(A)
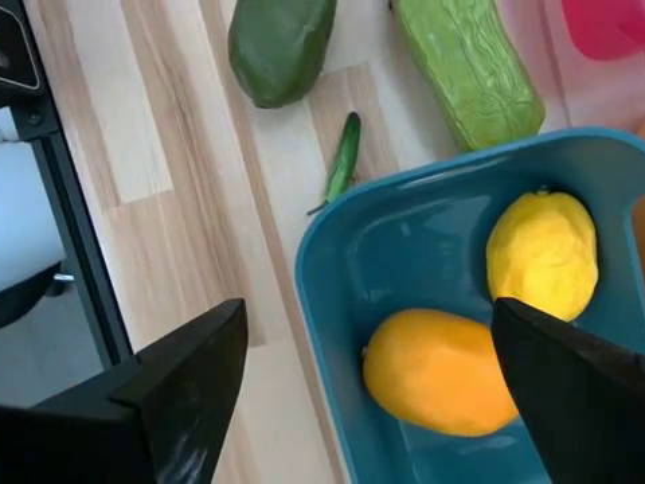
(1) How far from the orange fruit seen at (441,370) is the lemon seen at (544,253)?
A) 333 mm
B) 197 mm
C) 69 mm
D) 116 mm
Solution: C
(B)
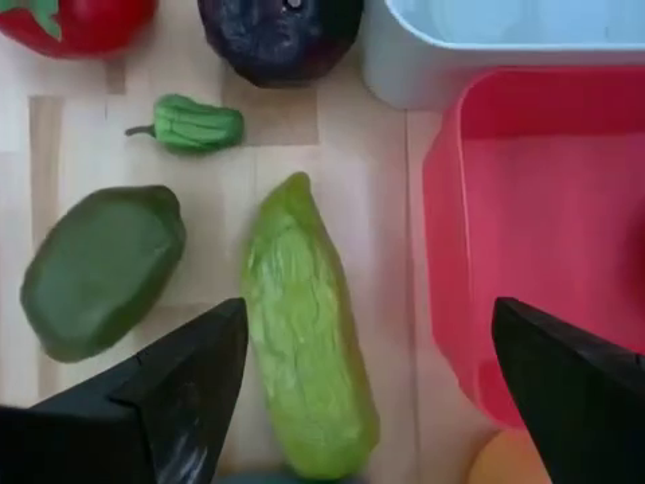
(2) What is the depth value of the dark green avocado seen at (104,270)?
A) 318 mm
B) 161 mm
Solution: B
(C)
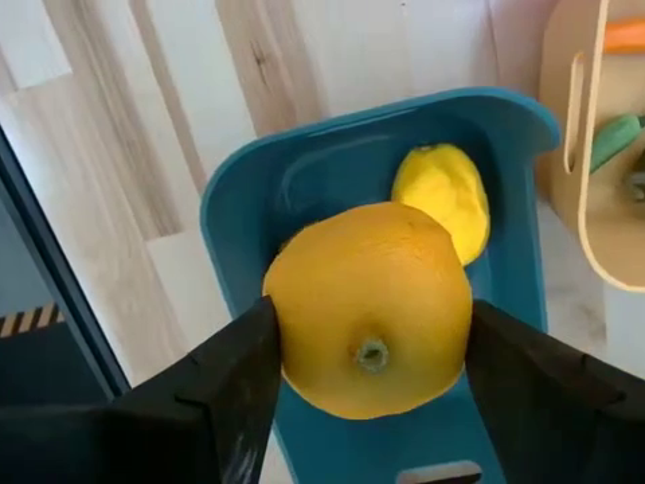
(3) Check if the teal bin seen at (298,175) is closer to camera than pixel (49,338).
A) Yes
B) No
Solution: A
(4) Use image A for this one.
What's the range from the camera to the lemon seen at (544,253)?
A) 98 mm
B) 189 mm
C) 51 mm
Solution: B
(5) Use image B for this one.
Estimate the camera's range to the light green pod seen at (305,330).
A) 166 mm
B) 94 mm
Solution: A
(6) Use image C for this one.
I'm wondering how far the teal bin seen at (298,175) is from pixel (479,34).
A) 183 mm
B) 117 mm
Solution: B
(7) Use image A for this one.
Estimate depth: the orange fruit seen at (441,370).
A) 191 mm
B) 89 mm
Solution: A
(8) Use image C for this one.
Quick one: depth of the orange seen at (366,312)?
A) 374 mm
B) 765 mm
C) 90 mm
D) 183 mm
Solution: C
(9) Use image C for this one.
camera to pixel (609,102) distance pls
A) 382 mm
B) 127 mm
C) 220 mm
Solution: C
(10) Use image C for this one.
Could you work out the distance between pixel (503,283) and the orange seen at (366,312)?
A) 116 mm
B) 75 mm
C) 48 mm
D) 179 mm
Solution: D
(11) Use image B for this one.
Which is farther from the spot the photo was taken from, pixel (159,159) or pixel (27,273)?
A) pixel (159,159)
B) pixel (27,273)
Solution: A
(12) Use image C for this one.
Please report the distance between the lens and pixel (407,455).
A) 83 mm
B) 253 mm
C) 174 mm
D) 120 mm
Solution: B
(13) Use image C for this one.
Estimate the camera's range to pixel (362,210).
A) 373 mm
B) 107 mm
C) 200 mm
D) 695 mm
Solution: B
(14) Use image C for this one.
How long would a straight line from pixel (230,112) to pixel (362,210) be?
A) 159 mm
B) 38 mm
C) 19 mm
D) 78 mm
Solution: A
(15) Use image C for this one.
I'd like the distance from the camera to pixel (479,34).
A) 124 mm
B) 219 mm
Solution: B
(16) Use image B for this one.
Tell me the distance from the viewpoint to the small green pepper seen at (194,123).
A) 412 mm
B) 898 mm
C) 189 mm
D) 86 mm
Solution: C
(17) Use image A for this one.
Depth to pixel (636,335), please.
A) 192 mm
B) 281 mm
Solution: A
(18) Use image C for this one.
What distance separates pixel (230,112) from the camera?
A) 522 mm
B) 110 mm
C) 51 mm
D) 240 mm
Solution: D
